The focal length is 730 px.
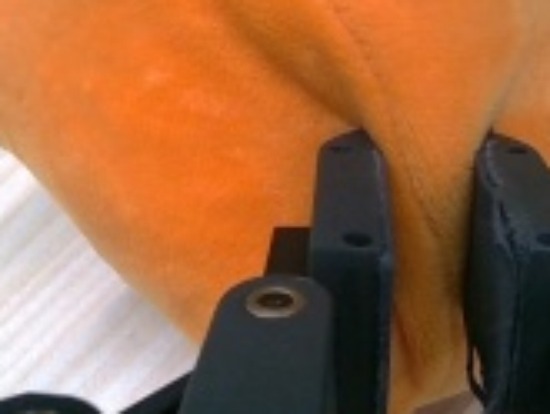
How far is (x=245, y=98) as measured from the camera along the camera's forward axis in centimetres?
10.0

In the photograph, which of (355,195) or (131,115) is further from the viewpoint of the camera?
(131,115)

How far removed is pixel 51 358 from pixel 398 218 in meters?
0.117

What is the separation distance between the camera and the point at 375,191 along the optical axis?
8.3cm

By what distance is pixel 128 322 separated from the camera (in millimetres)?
183

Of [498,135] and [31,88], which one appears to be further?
[31,88]

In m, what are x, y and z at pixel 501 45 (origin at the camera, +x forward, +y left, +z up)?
(0.093, -0.031, 0.022)

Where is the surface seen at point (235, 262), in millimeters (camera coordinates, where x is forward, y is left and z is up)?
(104, 5, -8)

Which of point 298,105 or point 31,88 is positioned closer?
point 298,105

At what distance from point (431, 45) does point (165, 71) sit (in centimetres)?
3.7

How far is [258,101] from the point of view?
99mm

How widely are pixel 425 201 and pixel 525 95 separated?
2.2 centimetres

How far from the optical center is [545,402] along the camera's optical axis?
2.91 inches

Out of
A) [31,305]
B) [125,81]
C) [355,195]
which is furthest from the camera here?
[31,305]

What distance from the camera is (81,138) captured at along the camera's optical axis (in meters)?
0.114

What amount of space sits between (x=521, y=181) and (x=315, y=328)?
3.5 centimetres

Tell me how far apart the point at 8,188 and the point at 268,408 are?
0.182 meters

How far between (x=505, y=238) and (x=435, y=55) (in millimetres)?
27

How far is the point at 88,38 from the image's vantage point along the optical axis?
109mm

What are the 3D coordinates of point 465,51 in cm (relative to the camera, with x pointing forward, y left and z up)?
(9.2, -2.5, 2.0)

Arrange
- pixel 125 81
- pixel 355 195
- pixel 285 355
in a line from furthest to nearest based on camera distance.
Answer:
pixel 125 81 → pixel 355 195 → pixel 285 355

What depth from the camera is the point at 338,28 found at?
9.0 cm

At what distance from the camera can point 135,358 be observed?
17.6cm
